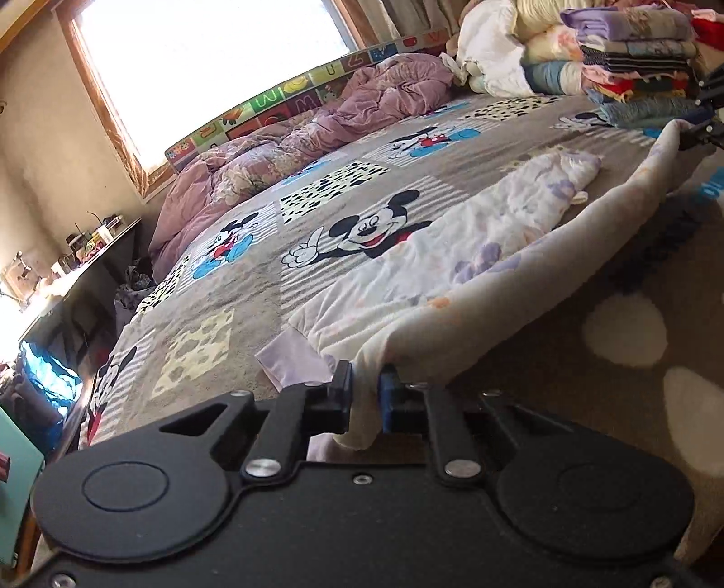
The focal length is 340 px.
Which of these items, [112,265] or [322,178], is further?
[112,265]

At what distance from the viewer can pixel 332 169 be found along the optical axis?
99.4cm

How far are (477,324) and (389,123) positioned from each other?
1.398m

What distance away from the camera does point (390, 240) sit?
43.6cm

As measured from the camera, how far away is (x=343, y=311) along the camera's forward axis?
306 millimetres

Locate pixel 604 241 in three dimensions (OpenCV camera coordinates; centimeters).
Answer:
(14.4, -2.9, 16.3)

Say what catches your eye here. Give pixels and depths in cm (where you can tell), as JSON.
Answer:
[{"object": "cluttered desk", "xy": [91, 253]}, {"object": "grey bedspread", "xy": [271, 289], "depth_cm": 46.9}, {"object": "alphabet play mat", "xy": [271, 97], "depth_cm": 147.3}, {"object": "bright window", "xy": [203, 59]}, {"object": "crumpled mauve quilt", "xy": [289, 149], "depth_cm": 133.1}]

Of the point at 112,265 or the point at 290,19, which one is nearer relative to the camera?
the point at 290,19

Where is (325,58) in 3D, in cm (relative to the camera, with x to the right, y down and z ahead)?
(-20.6, -124.8, 148.9)

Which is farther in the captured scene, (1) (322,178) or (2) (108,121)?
(2) (108,121)

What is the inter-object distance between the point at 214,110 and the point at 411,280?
1.706 m

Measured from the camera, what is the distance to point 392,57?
1.370 meters

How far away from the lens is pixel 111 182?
4.654ft

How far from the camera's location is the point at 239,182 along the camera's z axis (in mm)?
1291

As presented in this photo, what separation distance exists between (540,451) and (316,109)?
1795 mm

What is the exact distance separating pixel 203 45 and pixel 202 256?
1.318m

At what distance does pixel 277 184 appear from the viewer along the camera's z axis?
123.5 cm

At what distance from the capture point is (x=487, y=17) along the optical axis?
90.6cm
